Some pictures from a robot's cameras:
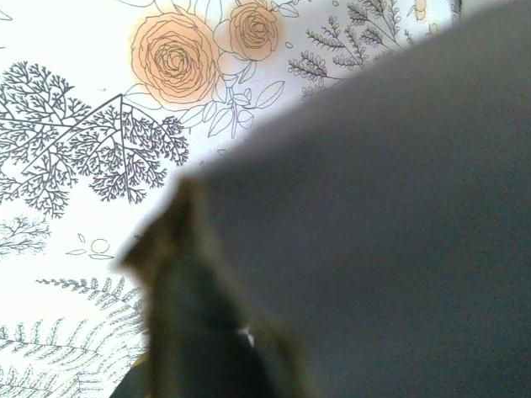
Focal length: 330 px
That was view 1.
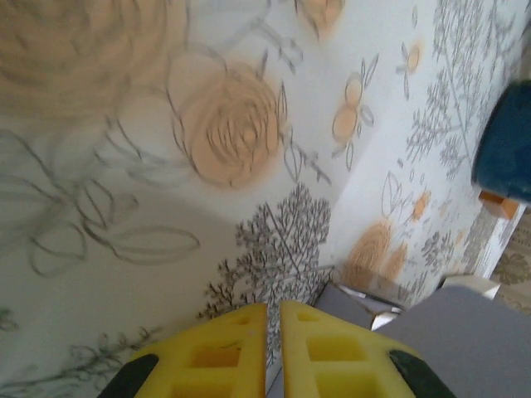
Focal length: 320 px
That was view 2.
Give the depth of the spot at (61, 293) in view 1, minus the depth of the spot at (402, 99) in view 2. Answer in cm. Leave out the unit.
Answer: 2.3
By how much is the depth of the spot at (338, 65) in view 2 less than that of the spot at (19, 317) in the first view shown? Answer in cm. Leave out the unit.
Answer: 5.0
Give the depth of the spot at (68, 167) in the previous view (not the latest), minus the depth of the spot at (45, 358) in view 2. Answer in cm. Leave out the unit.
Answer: 7.5
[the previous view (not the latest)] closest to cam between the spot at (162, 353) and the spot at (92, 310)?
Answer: spot at (162, 353)
